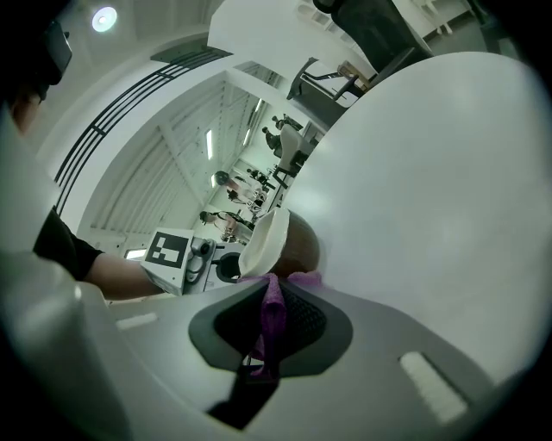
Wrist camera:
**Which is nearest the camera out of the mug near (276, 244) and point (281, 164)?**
The mug near (276, 244).

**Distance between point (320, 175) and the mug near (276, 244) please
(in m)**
0.20 metres.

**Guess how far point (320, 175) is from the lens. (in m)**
0.25 metres.

